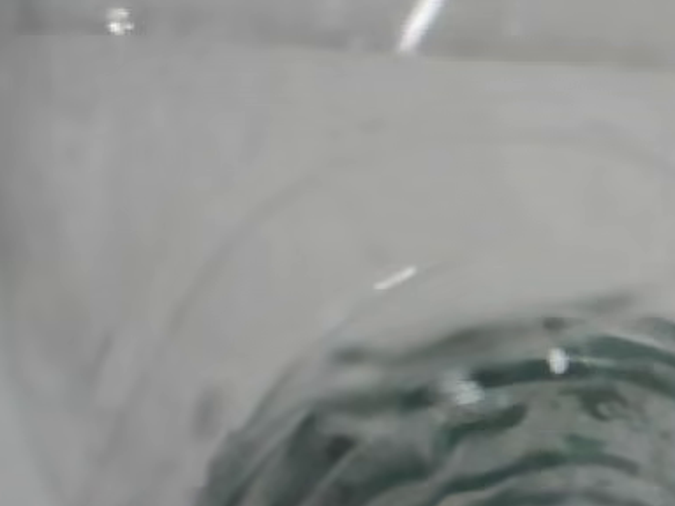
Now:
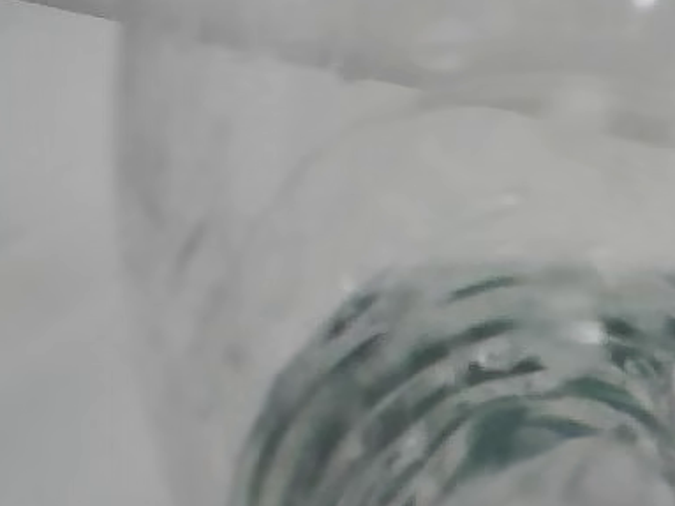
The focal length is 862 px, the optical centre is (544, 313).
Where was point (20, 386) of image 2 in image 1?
out of view
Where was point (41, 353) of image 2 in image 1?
out of view
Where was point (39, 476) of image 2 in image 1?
out of view
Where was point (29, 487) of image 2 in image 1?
out of view
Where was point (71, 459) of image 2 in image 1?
out of view
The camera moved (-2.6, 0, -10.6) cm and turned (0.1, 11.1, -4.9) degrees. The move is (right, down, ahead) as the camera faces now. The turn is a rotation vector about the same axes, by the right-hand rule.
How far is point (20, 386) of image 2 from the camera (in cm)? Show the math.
In image 1: out of view, so can't triangulate
Depth by eye: about 32.1 cm
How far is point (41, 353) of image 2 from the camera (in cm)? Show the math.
In image 1: out of view, so can't triangulate
Depth by eye: about 33.7 cm
